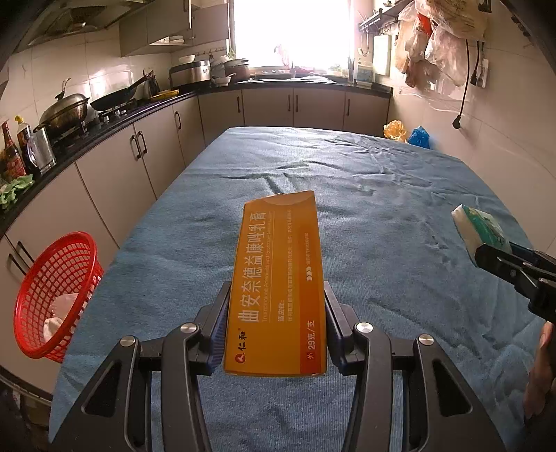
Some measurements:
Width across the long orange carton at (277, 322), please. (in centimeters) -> Approximately 4.1 centimeters.
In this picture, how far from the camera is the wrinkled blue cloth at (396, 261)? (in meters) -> About 0.189 meters.
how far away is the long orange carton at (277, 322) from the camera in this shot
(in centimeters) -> Around 8.2 centimeters.
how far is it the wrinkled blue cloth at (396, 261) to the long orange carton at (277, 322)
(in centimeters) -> About 16.1 centimeters, straight-line.
